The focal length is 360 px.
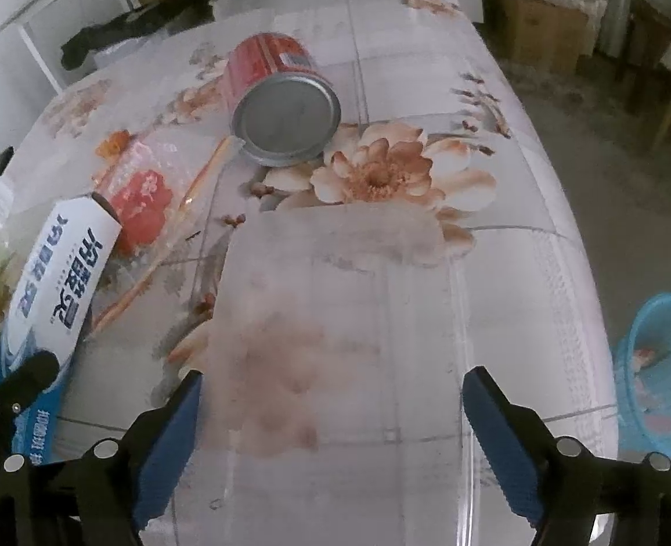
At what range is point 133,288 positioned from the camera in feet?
0.624

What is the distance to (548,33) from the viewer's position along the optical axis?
0.924 metres

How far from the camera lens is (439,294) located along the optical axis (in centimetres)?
16.0

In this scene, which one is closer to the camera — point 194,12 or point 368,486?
point 368,486

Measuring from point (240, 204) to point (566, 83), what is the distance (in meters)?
1.368

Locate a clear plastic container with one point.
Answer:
(341,394)

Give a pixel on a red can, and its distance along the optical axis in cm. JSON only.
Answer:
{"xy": [280, 92], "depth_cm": 17.5}

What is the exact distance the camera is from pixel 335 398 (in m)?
0.143

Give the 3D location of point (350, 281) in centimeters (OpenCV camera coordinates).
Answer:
(0.7, 0.4, 17.0)

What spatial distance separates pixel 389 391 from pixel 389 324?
0.030 meters

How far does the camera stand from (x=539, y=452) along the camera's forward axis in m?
0.065

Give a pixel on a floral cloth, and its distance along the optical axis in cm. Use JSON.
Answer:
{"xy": [387, 172], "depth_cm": 20.1}

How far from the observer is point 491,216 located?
176 millimetres

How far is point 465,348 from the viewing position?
5.71 inches

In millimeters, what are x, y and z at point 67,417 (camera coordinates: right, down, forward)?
(-157, 83, 153)

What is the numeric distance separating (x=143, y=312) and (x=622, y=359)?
545 mm

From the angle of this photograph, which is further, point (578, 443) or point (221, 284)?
point (221, 284)

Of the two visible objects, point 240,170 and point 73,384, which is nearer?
point 73,384

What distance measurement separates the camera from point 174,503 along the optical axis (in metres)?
0.126

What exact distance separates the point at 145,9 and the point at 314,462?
1339 mm
